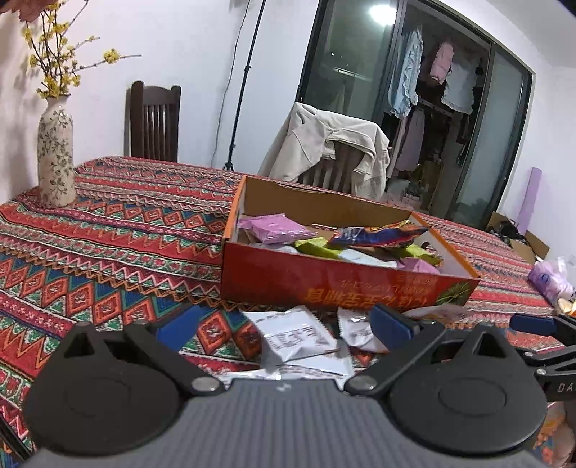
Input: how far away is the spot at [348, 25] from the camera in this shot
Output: Maybe 1569 millimetres.
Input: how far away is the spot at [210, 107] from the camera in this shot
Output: Maybe 1447 millimetres.
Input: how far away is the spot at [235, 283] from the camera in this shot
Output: Maybe 260 millimetres.
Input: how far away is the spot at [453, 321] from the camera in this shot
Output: Maybe 301 millimetres.
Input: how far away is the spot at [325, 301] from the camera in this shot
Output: Maybe 277 millimetres.
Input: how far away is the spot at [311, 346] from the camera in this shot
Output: Maybe 208 millimetres.
